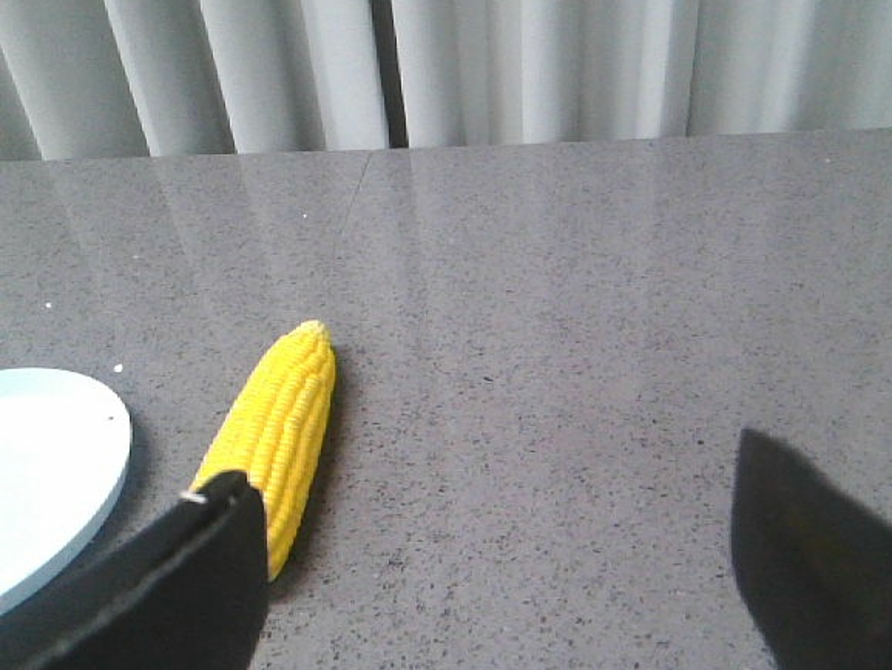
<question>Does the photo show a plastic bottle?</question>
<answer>no</answer>
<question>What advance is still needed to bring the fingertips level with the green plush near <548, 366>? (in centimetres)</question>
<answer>I can't see the green plush here.</answer>
